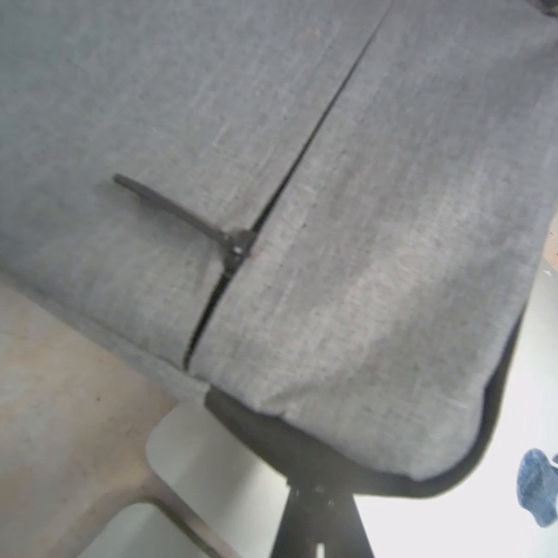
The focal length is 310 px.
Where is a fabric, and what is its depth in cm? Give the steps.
Position in the image: (370, 307)
Edges: (302, 159), (535, 270)
Size in the image = √((535 − 302)² + (270 − 159)²) = 258 px
Actual size ≈ 6.3 cm
Distance from the camera = focal length × actual size / size in the image = 310 × 6.3 / 258 = 7.6 cm
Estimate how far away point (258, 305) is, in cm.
7.1
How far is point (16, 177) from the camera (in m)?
0.073
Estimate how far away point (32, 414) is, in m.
0.113
